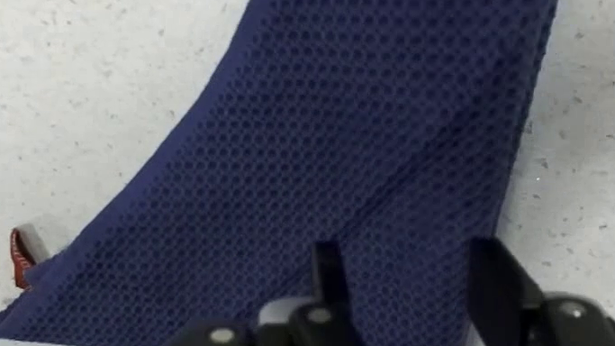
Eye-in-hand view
Question: what depth is the spot at (542, 243) at
Reply in plain English.
Answer: Somewhere near 27.8 cm.

Question: I'm wondering how far the spot at (542, 243) is from the spot at (525, 10). Reply in plain English.
Answer: About 10.3 cm, straight-line.

Question: Estimate the true distance between the spot at (480, 94) and the spot at (208, 111). Reply in plain English.
Answer: ~10.5 cm

Question: Distance of the spot at (401, 23) from the lens? Reply in plain English.
Answer: Close to 23.2 cm.

Question: Please compute the straight-line distance between the spot at (401, 23) and the spot at (94, 279). Reply in plain English.
Answer: Approximately 17.8 cm.

Question: Quick one: depth of the spot at (525, 10)? Reply in plain English.
Answer: Roughly 22.4 cm from the viewpoint.

Question: Which is more close to camera, the spot at (94, 279) or the spot at (480, 94)? Reply in plain English.
Answer: That's the spot at (480, 94).

